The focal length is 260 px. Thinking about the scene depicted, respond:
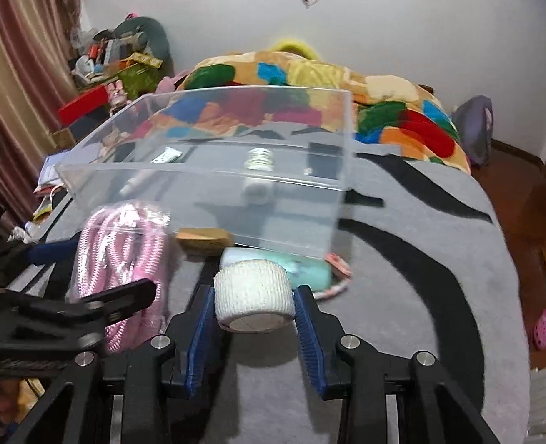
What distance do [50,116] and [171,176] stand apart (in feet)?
6.023

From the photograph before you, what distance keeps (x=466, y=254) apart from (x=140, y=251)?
0.833 ft

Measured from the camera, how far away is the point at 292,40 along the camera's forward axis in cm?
132.8

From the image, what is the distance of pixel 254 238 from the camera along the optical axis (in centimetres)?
18.2

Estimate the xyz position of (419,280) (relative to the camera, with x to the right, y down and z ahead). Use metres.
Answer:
(0.105, 0.040, 0.159)

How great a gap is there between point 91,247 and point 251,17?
169.7 centimetres

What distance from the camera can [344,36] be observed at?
48.35 inches

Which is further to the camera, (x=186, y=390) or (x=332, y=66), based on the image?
(x=332, y=66)

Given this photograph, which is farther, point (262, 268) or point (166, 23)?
point (166, 23)

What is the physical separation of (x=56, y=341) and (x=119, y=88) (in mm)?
1269

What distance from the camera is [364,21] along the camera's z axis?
3.671ft

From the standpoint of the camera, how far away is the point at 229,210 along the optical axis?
0.544 ft

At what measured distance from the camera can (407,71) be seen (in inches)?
50.21

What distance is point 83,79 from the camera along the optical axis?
126.0 centimetres

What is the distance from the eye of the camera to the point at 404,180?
0.237 meters

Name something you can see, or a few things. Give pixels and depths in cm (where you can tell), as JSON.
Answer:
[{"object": "small white bottle", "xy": [259, 174], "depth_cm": 13.7}, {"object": "white tube", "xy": [141, 181], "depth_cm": 16.4}, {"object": "clear plastic bin", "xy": [216, 187]}]

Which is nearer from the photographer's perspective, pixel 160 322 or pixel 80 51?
pixel 160 322

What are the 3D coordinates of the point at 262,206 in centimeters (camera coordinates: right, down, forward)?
(-0.6, -0.9, 15.5)
